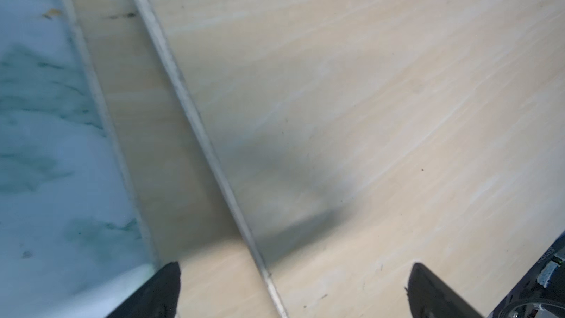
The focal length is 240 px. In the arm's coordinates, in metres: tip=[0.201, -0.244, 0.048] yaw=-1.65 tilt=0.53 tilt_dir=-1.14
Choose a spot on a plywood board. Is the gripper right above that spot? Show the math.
Plywood board: at (394, 82)
Going straight down, the gripper lands at: (273, 252)
Offset right in the picture ≈ 0.063 m
Offset up in the picture ≈ 0.071 m
Picture right, in the arm's axes = (cos(yaw), sin(yaw)) = (cos(-1.65), sin(-1.65)) = (-0.079, -0.997)
Picture up, in the arm's axes = (-sin(yaw), cos(yaw)) = (0.997, -0.079)
Move = offset right × picture right + offset up × picture up = 0.063 × (-0.079, -0.997) + 0.071 × (0.997, -0.079) = (0.066, -0.068) m
New position = tip + move = (0.201, -0.244) + (0.066, -0.068) = (0.267, -0.312) m
Length of the move = √(0.066² + (-0.068)²) = 0.095 m
Lined up (within 0.02 m)? 0.095 ≥ 0.02, so no
